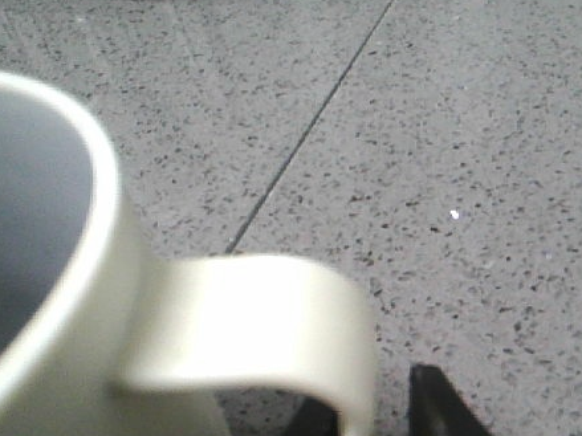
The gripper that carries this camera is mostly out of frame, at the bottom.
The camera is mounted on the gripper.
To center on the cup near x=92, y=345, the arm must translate left.
